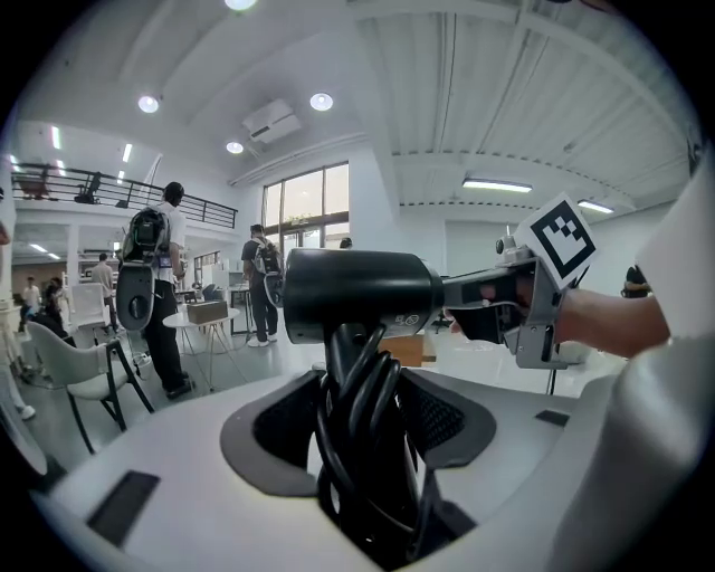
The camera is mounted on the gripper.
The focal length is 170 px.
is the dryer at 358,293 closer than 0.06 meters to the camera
No
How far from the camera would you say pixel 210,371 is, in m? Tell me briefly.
1.21 meters from the camera.
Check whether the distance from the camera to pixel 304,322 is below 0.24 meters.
Yes
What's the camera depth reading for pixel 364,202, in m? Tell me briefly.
I'd say 3.82 meters.
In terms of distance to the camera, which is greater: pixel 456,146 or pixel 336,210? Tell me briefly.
Pixel 336,210 is further.
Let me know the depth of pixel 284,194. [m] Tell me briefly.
About 4.70 meters from the camera.
